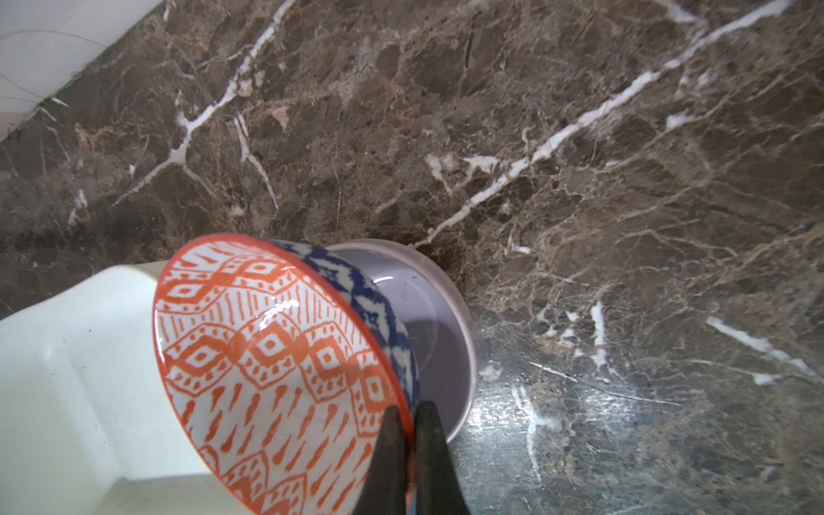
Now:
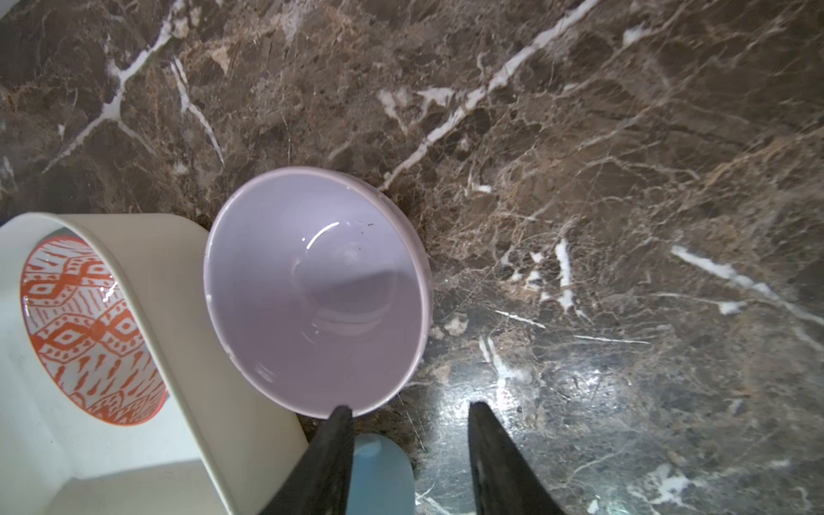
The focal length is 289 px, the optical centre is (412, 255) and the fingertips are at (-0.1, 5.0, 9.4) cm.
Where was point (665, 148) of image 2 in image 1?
[704, 225]
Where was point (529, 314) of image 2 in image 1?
[562, 368]
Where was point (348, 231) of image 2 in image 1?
[391, 282]
